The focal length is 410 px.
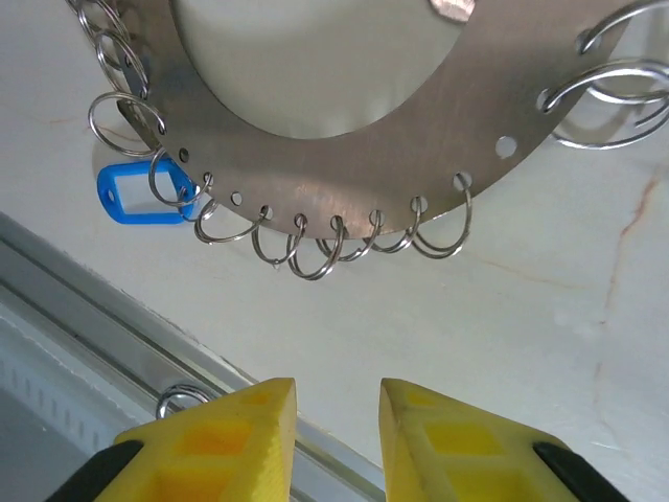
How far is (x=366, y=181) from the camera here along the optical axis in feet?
0.343

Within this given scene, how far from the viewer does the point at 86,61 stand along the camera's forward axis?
5.46 inches

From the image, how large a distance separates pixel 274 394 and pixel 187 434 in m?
0.018

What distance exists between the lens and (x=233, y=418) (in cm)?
7.1

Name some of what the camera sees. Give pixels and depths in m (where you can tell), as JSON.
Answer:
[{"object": "keyring", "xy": [337, 249]}, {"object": "blue tag", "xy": [141, 196], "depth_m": 0.149}]

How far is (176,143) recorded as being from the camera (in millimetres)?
128

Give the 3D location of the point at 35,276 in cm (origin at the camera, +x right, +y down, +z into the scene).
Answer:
(-14.6, 1.3, 20.0)

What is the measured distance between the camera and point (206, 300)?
0.512ft

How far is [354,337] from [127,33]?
11.7cm

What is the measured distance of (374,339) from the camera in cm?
13.1

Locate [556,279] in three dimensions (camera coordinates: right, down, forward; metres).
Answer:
(0.056, 0.007, 0.102)

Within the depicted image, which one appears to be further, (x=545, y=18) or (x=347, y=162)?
(x=347, y=162)

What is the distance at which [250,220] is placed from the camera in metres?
0.125

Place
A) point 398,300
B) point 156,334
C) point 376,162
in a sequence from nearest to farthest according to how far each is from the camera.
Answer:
point 376,162, point 398,300, point 156,334

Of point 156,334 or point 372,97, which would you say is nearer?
point 372,97

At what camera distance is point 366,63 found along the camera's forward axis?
4.03 inches

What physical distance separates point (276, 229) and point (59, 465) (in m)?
0.259
